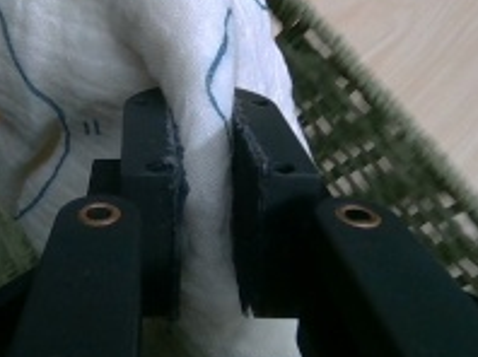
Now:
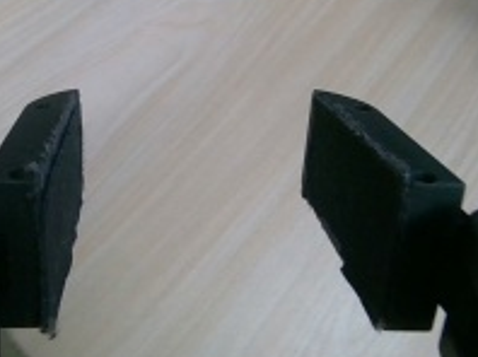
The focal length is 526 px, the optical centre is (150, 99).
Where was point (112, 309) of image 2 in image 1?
hidden
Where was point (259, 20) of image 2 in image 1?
[452, 11]
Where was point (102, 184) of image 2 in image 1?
hidden
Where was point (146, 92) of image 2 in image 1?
[372, 52]
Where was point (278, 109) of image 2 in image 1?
[470, 83]
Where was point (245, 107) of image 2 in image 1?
[445, 77]
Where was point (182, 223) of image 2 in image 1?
hidden
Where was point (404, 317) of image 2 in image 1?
on the gripper
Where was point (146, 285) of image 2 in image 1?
hidden
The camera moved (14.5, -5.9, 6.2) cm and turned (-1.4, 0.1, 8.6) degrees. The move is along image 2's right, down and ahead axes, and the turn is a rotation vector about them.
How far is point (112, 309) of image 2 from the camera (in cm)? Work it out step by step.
Same point in image 1: hidden, so can't triangulate
Depth by eye ≈ 24.0 cm
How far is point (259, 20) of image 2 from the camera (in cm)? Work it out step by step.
Same point in image 1: (452, 11)
Lens distortion: small
Without the rotation = (452, 11) rotated by (1.4, -0.1, -8.6) degrees = (435, -47)
Parallax in x = 435 − 259 = 176 px
Pixels from centre = 435 − 150 = 285 px
Depth = (focal length × move right − pixels from centre × move ahead) / parallax = (526 × 14.5 − 285 × 6.2) / 176 = (7627 − 1767) / 176 = 5860 / 176 = 33.3 cm
